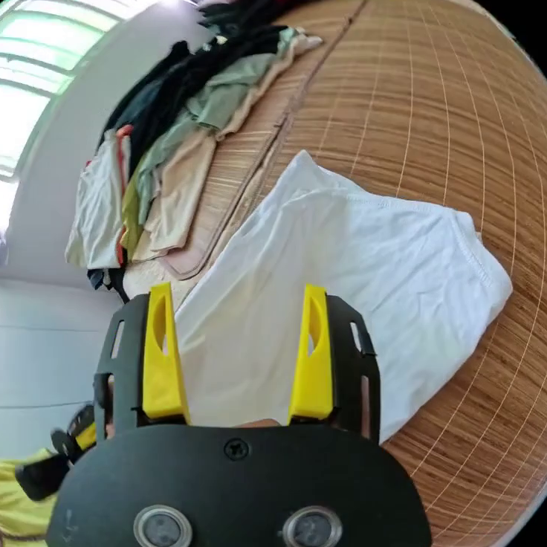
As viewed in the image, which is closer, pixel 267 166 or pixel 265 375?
pixel 265 375

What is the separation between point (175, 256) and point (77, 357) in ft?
4.01

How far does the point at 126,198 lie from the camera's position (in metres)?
0.54

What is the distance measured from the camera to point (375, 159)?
0.997 ft

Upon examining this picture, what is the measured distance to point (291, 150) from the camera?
1.279 feet

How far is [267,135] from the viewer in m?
0.43

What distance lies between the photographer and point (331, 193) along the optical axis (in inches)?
11.90

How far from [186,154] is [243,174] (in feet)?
0.76

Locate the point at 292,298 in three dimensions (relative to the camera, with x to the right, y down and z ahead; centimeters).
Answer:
(2.7, 3.4, 28.9)

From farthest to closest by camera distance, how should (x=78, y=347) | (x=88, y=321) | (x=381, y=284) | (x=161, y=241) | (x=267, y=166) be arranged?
(x=88, y=321) > (x=78, y=347) > (x=161, y=241) > (x=267, y=166) > (x=381, y=284)

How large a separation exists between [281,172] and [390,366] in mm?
374

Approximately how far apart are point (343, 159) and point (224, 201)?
0.27m

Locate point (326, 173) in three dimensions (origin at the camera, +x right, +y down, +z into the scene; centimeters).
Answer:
(9.2, -16.7, 32.8)

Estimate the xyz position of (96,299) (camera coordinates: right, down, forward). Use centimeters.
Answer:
(-173.8, 22.5, 156.4)

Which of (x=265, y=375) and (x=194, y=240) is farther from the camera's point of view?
(x=194, y=240)

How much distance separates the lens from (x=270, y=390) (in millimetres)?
265

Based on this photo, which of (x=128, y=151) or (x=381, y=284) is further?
(x=128, y=151)

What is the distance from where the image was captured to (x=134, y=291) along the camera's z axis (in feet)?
1.72

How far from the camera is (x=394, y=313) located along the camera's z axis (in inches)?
9.29

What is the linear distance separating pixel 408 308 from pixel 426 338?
0.146ft

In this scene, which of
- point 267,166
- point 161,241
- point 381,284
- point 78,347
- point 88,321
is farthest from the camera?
point 88,321

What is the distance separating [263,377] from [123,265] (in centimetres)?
60.8

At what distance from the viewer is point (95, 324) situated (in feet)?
4.17
